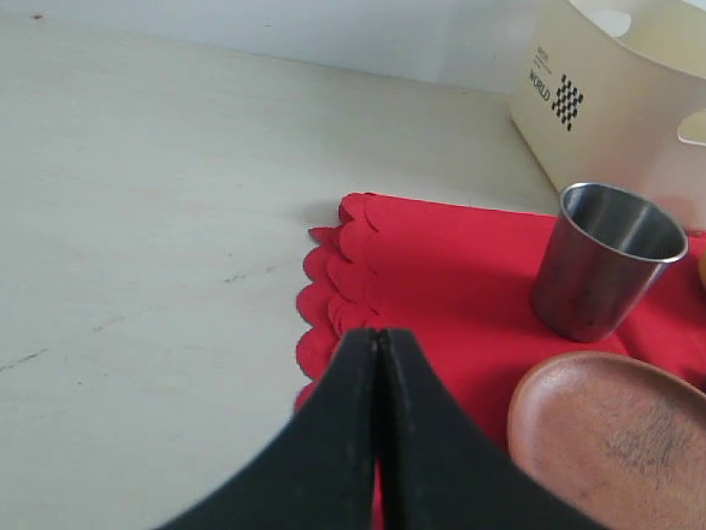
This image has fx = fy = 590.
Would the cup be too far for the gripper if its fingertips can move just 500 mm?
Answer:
no
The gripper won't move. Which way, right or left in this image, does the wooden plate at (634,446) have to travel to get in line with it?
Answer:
left
